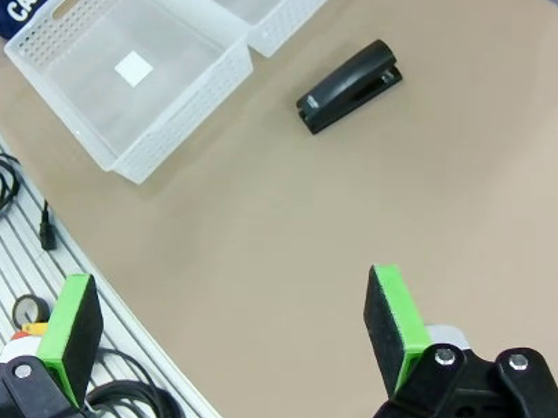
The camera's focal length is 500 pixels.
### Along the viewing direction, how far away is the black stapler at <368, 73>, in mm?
493

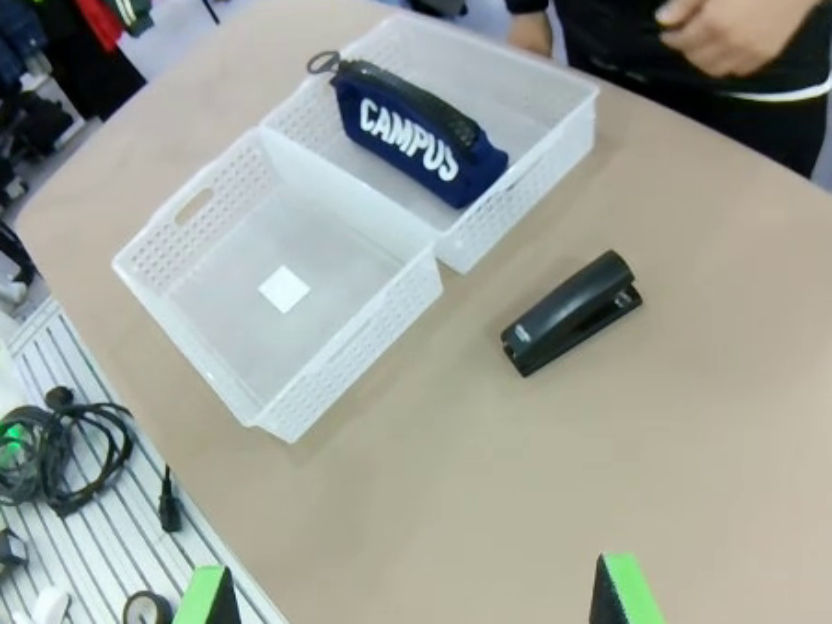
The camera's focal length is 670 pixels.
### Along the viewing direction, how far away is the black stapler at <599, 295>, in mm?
493

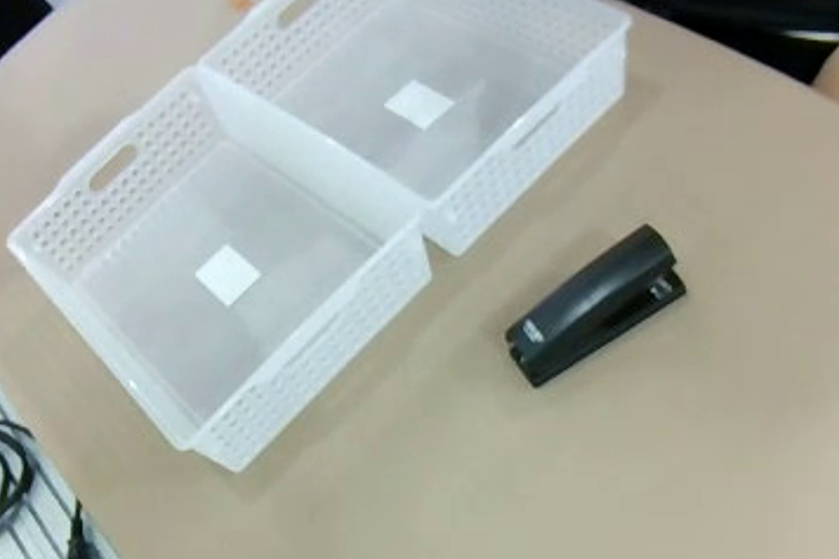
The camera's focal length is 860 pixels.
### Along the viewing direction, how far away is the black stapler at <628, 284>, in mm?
493

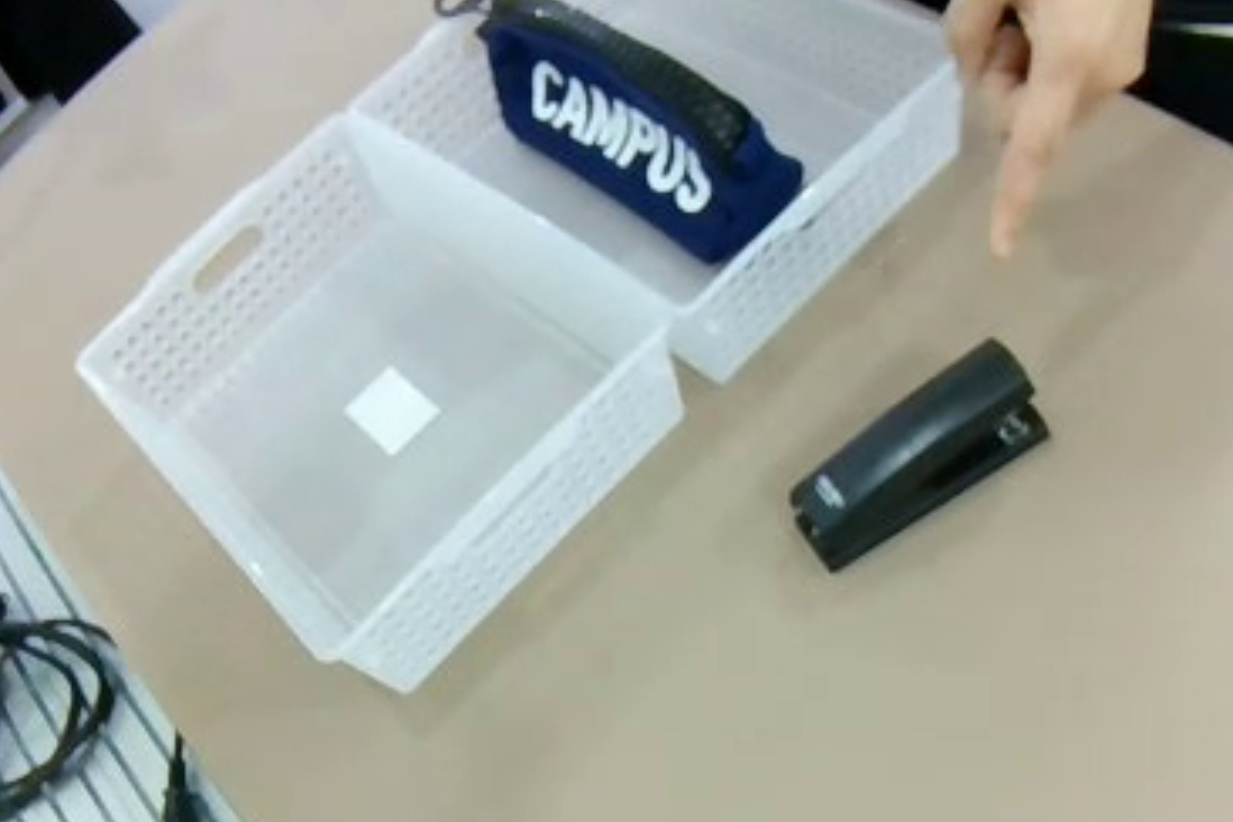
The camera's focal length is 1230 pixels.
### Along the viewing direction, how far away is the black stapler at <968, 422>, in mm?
492

